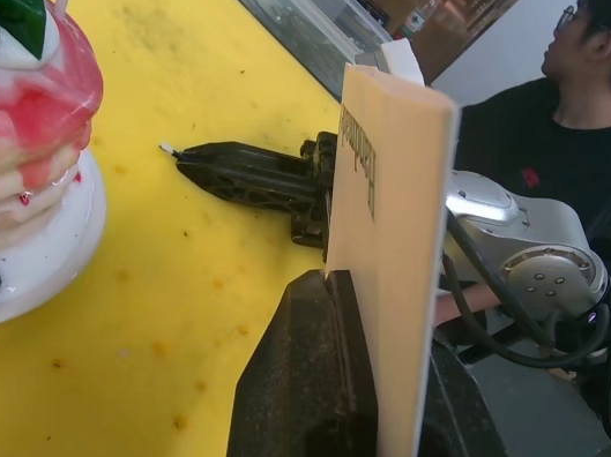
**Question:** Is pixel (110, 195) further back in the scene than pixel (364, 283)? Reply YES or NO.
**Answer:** YES

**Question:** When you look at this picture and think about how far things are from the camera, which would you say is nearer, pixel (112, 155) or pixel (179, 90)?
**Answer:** pixel (112, 155)

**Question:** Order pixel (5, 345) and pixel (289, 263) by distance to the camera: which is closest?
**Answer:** pixel (5, 345)

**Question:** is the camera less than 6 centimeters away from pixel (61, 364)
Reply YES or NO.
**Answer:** NO

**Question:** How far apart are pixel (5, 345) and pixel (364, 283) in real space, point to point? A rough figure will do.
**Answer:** about 12 centimeters

